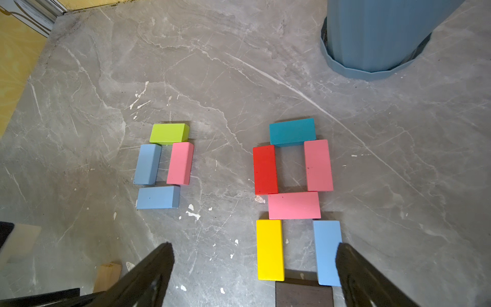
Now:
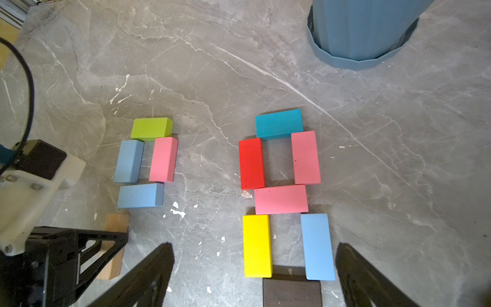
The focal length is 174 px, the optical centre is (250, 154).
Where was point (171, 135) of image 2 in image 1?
[187, 140]
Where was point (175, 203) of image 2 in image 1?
[190, 206]
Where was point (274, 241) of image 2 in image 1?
[286, 246]
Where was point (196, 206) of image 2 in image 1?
[210, 208]
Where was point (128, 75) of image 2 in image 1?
[147, 82]
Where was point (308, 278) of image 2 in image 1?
[320, 283]
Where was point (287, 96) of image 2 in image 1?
[300, 105]
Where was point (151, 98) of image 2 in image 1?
[169, 104]
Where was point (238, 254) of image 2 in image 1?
[251, 257]
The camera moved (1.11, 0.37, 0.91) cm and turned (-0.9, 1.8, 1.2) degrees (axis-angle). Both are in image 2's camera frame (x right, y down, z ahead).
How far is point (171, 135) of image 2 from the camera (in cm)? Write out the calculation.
Match in image 1: (187, 140)
Lens distortion: small
With the camera's turn undone = (187, 140) rotated by (0.9, -1.8, -1.2) degrees = (180, 138)
Disparity in x = 180 - 171 = 9 px, too small to triangulate
Depth by eye: about 26.8 cm
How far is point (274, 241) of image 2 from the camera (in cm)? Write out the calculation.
Match in image 1: (286, 246)
Lens distortion: small, but non-square pixels can throw off triangulation
Depth by eye: about 20.4 cm
